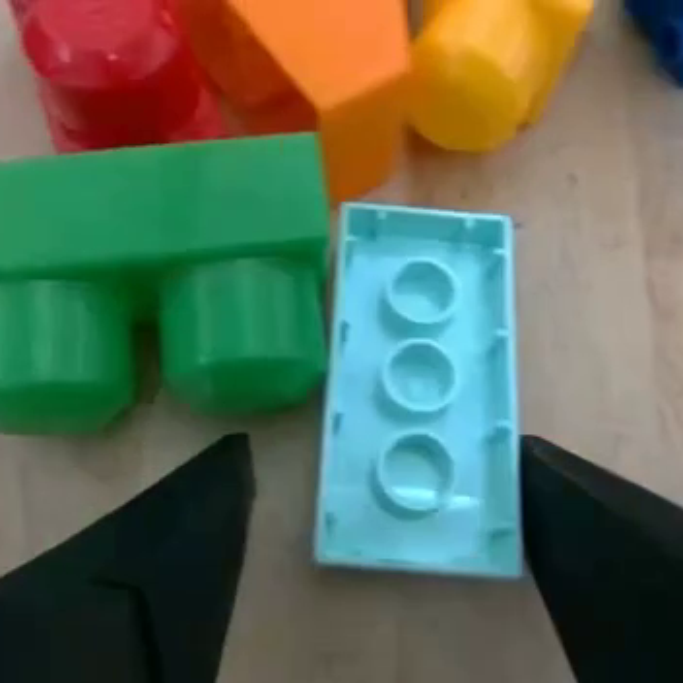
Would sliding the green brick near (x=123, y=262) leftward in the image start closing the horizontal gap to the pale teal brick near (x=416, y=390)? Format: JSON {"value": "no"}
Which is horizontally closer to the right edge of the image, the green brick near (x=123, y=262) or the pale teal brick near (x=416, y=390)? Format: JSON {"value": "the pale teal brick"}
